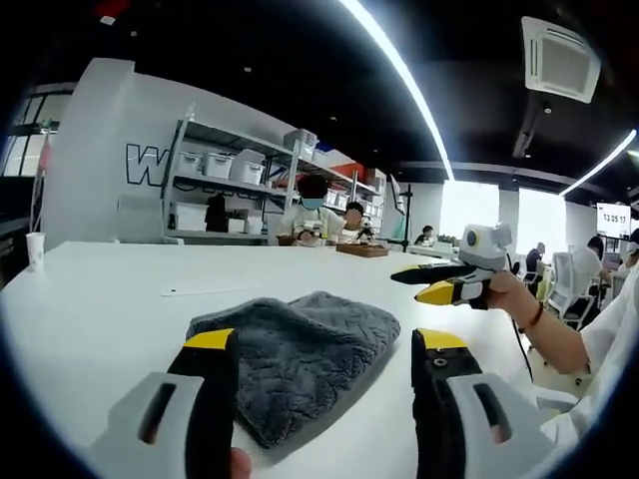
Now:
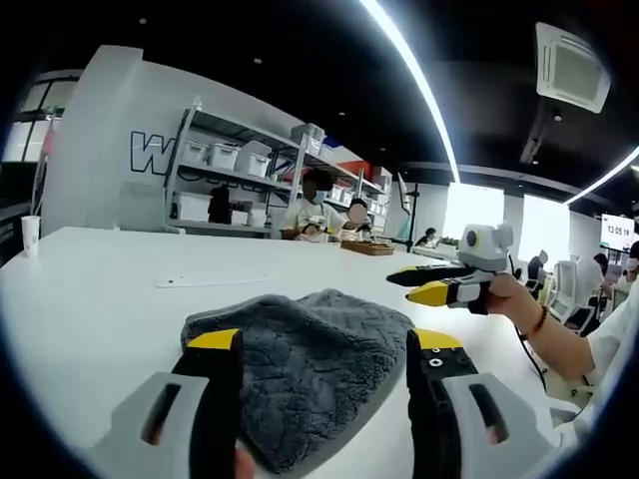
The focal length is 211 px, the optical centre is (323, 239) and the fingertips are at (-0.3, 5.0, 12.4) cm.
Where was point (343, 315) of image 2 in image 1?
[329, 314]
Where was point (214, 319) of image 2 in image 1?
[213, 321]
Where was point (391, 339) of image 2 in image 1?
[372, 334]
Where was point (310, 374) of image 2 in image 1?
[296, 364]
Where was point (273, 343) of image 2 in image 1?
[264, 340]
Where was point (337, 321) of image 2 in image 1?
[324, 320]
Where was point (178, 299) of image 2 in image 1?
[180, 306]
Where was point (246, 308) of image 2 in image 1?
[241, 310]
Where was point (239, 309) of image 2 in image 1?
[235, 311]
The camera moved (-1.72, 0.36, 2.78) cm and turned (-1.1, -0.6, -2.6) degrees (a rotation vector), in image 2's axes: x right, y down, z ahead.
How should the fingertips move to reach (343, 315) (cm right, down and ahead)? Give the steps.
Match in image 1: (329, 314)
Lens distortion: too large to triangulate
Depth by eye: about 23.0 cm
Right of the camera: about 2.4 cm
Down from the camera: about 8.8 cm
Offset = (right, down, depth) - fingertips = (2.4, 8.8, 23.0) - (-0.3, 5.0, 12.4) = (2.7, 3.8, 10.6) cm
Is that point where the fingertips would close? no
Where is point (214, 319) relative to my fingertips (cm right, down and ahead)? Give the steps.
Match in image 1: (213, 321)
Lens distortion: too large to triangulate
Depth by eye: about 16.2 cm
Right of the camera: about -9.8 cm
Down from the camera: about 7.2 cm
Offset = (right, down, depth) - fingertips = (-9.8, 7.2, 16.2) - (-0.3, 5.0, 12.4) = (-9.5, 2.2, 3.8) cm
Is that point where the fingertips would close? no
